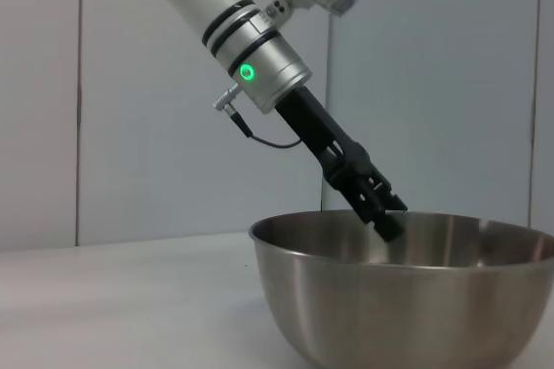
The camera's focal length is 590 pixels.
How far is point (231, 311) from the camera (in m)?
0.562
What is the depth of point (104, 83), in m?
0.796
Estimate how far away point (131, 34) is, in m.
0.808
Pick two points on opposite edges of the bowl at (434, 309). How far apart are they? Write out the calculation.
Actual span ≈ 18.8 cm
Edges: (266, 296), (546, 303)
Apparent span = √((546 − 266)² + (303 − 296)²) = 280 px
